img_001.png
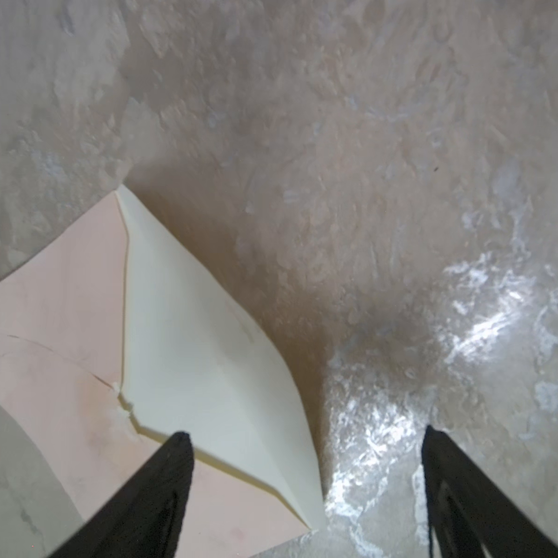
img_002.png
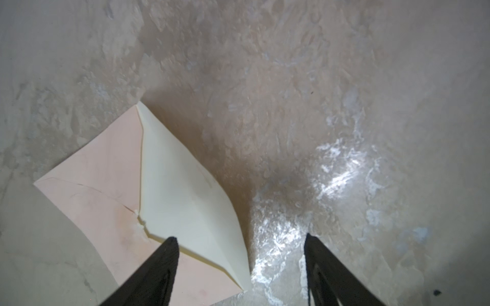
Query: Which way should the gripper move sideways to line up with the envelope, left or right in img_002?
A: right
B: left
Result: B
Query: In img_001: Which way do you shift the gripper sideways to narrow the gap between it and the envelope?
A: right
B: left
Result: B
